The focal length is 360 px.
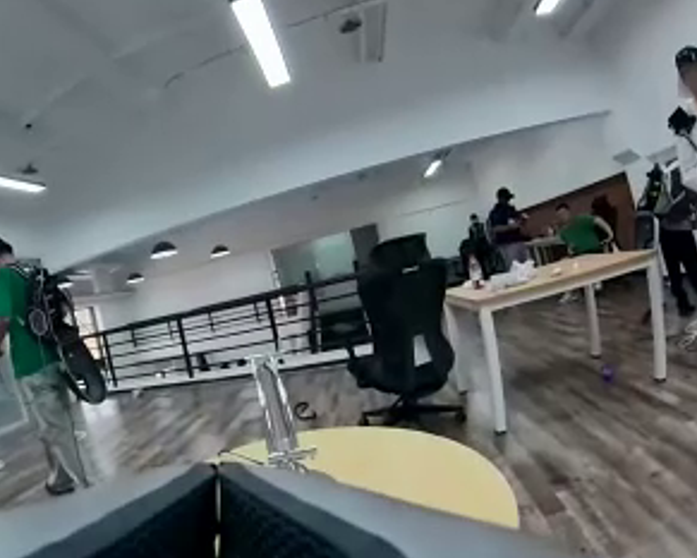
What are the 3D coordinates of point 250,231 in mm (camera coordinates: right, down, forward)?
(-1532, -783, 5658)

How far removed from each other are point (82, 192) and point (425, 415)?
515.4cm

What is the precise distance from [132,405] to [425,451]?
424.5 centimetres

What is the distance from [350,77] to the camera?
13.705 feet

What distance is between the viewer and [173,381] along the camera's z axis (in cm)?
456.7

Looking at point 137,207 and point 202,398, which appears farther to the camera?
point 137,207

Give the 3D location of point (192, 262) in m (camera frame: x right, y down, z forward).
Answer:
(-2.508, -0.293, 5.556)

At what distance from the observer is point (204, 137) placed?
4.179 m

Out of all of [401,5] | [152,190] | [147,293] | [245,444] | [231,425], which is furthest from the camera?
[147,293]

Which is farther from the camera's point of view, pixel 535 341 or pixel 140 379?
pixel 140 379

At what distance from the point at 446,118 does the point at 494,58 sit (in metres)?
1.028

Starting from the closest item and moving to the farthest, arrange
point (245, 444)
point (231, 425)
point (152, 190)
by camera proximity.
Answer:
point (245, 444)
point (231, 425)
point (152, 190)

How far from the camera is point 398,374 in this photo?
77.32 inches

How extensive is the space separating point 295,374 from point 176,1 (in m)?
3.991

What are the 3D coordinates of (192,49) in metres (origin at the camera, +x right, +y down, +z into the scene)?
(-1.432, -2.424, 3.156)

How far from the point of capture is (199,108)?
412.7 centimetres

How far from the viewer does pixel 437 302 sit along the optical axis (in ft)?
6.661

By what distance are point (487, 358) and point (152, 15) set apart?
3720 millimetres

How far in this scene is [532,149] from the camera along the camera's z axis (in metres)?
5.817

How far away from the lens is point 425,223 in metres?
6.456

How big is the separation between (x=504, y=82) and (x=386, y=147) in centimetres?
165.0

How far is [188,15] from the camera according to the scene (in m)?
2.702

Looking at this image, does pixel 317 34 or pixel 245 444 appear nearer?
pixel 245 444
